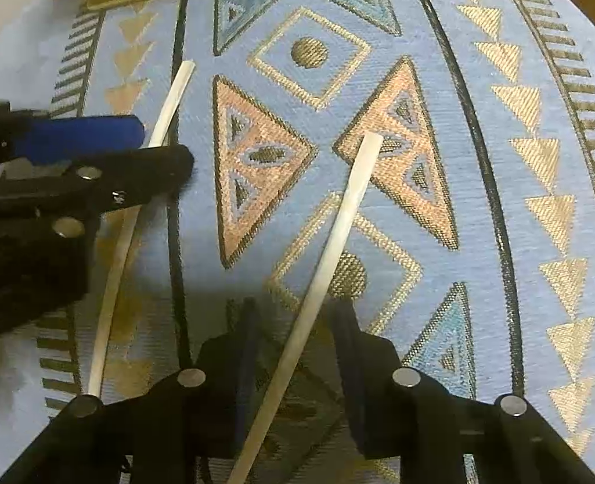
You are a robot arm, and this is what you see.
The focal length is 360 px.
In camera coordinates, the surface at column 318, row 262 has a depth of 0.13m.
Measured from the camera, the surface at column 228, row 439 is 0.07m away.
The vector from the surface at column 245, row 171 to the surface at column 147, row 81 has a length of 0.08m.
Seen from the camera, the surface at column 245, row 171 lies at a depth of 0.14m.
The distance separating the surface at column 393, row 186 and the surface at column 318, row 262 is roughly 0.04m.
